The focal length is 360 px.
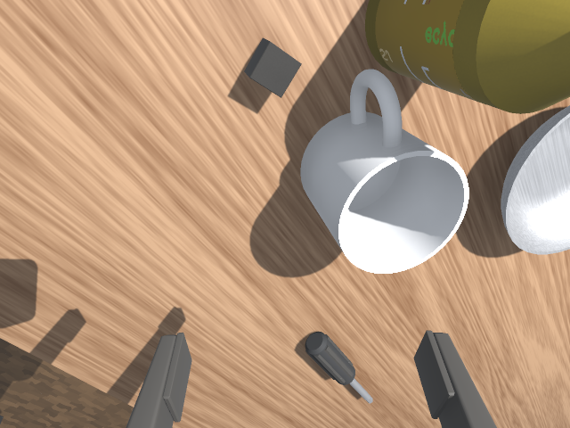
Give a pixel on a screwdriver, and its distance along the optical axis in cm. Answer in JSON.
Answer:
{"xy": [334, 362], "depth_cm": 36.0}

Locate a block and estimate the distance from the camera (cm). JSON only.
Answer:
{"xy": [272, 68], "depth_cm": 21.0}

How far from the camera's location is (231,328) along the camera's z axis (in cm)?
33.8

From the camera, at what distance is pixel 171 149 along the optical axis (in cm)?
24.3

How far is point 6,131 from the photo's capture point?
21.5 centimetres

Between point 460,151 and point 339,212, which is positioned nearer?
point 339,212

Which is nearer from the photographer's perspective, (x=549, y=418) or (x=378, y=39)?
(x=378, y=39)

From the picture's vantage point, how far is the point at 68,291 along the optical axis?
27.7 centimetres

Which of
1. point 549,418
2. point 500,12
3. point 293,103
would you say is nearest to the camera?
point 500,12

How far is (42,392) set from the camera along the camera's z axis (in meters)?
1.18

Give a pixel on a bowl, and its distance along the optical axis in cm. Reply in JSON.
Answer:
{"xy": [541, 189], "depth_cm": 33.7}

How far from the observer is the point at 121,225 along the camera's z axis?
0.856 ft

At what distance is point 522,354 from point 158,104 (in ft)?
1.77

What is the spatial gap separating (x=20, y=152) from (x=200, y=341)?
0.21 meters

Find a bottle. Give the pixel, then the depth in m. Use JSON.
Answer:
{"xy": [477, 48], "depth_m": 0.145}

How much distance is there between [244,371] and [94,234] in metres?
0.21

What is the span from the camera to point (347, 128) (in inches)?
9.40

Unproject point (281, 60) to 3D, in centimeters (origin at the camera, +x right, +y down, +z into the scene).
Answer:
(-0.2, -8.8, 20.9)

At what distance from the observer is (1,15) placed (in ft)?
0.62

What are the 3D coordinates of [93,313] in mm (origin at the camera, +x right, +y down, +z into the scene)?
(-154, 80, 293)

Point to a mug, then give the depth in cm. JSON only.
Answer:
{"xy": [394, 197], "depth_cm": 28.6}

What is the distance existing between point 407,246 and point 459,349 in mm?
278
